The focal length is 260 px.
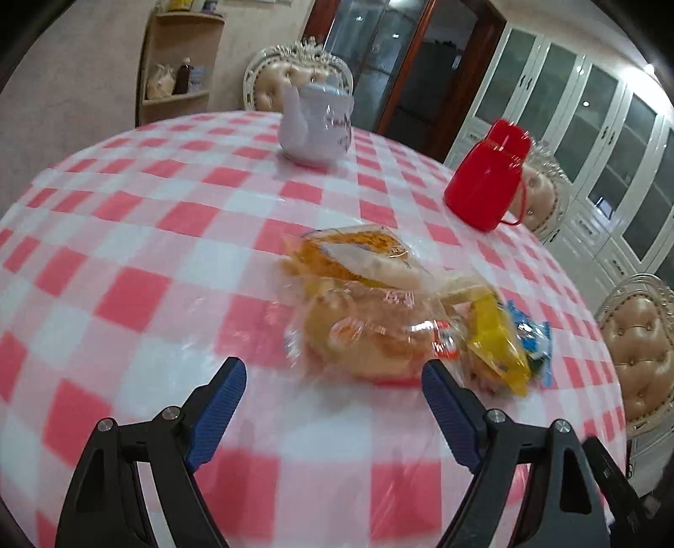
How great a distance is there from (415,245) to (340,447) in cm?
24.5

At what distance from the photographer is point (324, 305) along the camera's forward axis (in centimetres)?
14.5

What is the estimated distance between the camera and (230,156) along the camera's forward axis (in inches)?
13.74

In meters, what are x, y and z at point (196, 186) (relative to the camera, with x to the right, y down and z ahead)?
(-0.166, -0.126, 0.268)

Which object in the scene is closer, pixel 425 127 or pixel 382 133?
pixel 382 133

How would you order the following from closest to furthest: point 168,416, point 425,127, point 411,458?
point 168,416
point 411,458
point 425,127

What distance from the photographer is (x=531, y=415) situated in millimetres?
165

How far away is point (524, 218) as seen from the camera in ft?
2.73

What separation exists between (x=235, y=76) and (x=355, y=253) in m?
1.20

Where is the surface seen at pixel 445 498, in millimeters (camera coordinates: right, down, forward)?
(71, 132, 113)

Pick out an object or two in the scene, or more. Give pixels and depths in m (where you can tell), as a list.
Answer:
- red-and-white checked table (139,236): 0.192 m
- white teapot (314,127): 0.328 m
- red jug (489,177): 0.372 m
- blue packet (533,337)
- yellow packet (497,337): 0.144 m
- shelf (184,41)

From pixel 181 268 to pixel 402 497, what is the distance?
22.8cm

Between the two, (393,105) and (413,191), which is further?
(393,105)

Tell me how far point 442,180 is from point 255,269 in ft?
1.89

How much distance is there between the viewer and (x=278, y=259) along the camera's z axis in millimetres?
222

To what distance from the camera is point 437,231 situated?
355 mm

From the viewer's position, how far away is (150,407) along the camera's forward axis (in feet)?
0.36

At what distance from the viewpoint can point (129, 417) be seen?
10.2 cm
